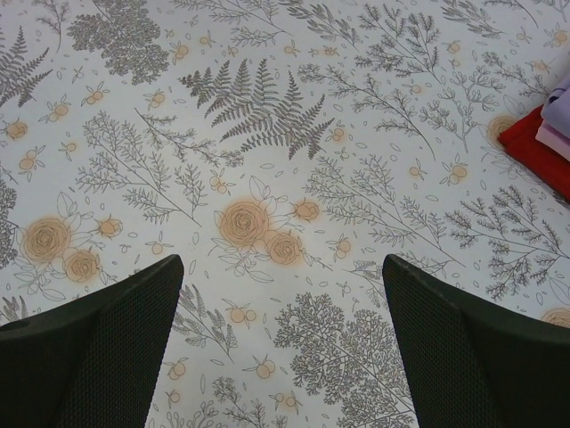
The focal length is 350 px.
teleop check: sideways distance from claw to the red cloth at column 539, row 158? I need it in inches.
From here, 8.9 inches right.

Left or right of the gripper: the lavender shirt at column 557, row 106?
Right, I think.

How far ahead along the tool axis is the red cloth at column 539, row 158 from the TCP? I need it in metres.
Approx. 0.157 metres.

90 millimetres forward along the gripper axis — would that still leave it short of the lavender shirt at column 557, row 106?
yep

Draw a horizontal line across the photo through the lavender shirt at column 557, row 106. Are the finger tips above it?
Nope.

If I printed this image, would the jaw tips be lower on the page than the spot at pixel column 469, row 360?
Nope.

